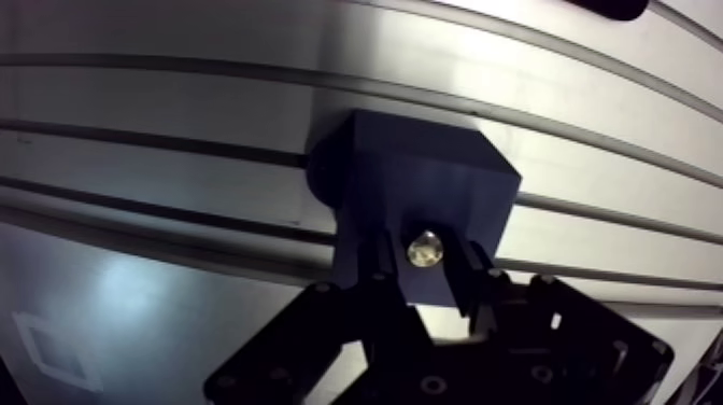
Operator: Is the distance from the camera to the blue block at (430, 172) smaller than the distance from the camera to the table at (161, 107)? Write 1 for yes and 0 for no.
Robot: 1
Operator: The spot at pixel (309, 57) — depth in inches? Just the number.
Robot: 8.4
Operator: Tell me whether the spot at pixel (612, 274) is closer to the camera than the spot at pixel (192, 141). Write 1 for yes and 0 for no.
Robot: 0
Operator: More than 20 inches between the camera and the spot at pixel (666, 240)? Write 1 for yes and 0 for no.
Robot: 0
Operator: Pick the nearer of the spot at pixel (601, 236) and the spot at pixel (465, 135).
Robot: spot at pixel (465, 135)
